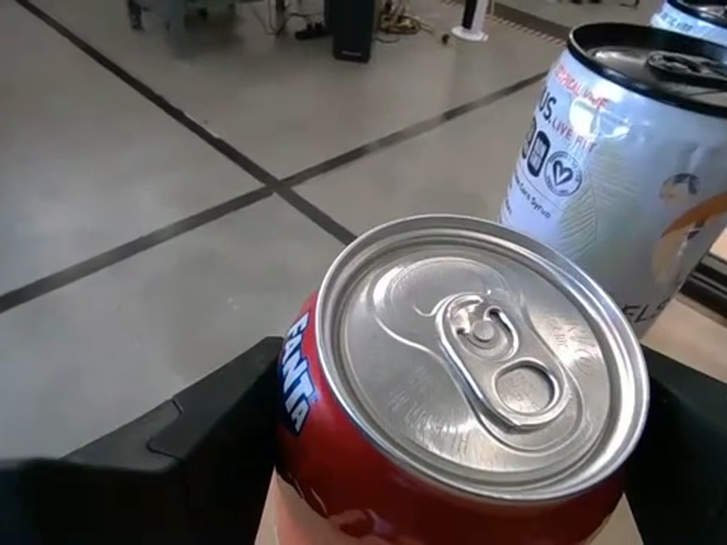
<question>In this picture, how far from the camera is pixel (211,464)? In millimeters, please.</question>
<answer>Seen from the camera, pixel (211,464) lies at a depth of 69 mm.</answer>
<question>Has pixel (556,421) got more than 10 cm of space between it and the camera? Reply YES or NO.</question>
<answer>NO</answer>
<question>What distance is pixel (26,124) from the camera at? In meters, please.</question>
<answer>Pixel (26,124) lies at roughly 2.31 m from the camera.</answer>
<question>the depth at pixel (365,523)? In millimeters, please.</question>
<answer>Along the camera's viewing axis, pixel (365,523) is 73 mm out.</answer>
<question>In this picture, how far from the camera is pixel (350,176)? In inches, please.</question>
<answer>Pixel (350,176) has a depth from the camera of 89 in.</answer>
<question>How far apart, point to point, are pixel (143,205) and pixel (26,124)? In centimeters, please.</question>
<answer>Measured point to point, pixel (143,205) and pixel (26,124) are 87 cm apart.</answer>
